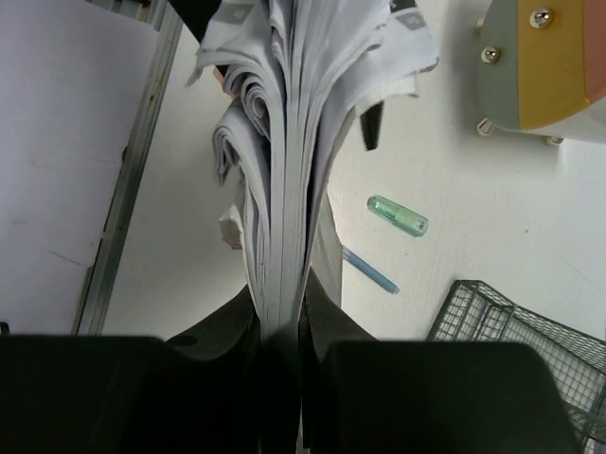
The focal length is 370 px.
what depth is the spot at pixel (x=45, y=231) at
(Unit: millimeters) Approximately 390mm
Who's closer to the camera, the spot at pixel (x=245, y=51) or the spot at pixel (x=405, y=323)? The spot at pixel (x=245, y=51)
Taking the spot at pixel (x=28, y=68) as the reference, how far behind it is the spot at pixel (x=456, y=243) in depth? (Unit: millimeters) Approximately 119mm
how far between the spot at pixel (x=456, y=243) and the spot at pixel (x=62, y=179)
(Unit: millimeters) Approximately 494mm
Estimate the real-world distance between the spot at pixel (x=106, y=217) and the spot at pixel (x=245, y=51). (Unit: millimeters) Approximately 380mm
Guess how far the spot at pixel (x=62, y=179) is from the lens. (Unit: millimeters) Approximately 397mm
